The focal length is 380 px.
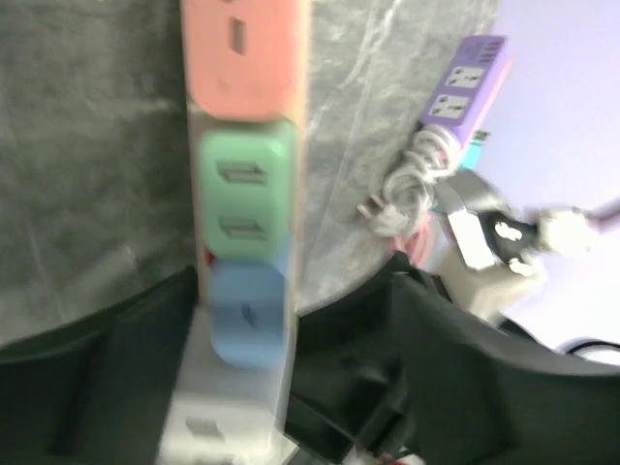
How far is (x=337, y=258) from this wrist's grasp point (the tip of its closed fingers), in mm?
209

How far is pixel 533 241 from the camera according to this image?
16.4cm

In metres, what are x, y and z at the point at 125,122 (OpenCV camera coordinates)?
(-0.073, -0.045, 0.150)

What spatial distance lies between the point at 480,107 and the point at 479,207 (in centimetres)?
32.1

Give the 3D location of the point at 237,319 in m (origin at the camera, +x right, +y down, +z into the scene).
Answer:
(-0.025, 0.029, 0.132)

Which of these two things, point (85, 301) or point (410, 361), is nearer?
point (410, 361)

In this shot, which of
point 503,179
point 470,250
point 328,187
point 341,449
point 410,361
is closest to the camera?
point 410,361

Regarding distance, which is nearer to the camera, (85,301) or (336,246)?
(85,301)

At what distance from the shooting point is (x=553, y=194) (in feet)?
1.971

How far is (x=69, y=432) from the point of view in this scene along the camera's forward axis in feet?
0.242

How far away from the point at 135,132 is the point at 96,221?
0.130 ft

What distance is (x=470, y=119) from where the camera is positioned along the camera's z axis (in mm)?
411

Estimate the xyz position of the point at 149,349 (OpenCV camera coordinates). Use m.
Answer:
(-0.046, 0.033, 0.108)

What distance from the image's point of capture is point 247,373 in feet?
0.479

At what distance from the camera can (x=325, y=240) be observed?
32.6 cm

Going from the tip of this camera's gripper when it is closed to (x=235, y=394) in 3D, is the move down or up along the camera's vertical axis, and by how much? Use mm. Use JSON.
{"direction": "down", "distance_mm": 41}

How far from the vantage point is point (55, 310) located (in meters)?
0.150

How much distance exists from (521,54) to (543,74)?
0.146ft

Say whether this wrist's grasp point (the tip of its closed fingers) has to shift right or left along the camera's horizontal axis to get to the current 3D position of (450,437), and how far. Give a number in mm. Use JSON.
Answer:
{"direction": "right", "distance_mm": 39}

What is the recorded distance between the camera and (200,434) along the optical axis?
13.9 centimetres

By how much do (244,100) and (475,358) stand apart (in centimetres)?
8.6

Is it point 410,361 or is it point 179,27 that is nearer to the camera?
point 410,361

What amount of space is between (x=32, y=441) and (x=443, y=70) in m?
0.481

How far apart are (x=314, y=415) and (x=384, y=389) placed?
42 mm

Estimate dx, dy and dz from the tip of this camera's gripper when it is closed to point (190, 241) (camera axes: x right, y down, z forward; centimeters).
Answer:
(-5.6, -1.4, 4.9)

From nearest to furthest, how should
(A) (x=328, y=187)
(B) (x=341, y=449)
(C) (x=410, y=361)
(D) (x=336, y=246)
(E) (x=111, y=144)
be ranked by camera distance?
(C) (x=410, y=361)
(E) (x=111, y=144)
(B) (x=341, y=449)
(A) (x=328, y=187)
(D) (x=336, y=246)

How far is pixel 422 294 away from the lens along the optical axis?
11.7 cm
